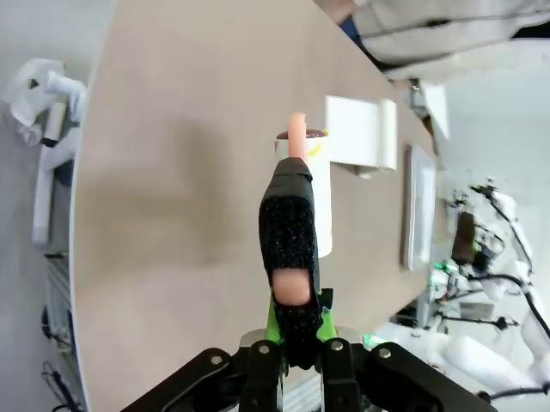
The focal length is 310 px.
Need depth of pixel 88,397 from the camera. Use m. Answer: 0.193 metres
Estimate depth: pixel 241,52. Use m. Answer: 0.321 metres
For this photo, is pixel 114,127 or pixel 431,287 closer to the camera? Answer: pixel 114,127
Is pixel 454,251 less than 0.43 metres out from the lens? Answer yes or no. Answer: no
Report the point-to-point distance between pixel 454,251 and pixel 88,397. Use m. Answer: 1.025 metres
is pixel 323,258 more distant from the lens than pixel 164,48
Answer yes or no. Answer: yes
